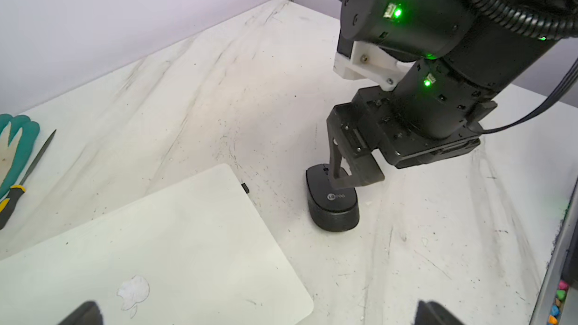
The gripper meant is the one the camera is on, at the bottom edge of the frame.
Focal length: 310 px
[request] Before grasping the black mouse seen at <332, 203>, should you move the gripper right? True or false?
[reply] true
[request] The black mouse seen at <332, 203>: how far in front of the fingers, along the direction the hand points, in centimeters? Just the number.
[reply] 24
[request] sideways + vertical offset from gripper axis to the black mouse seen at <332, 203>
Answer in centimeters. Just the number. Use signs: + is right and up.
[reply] 8, -14
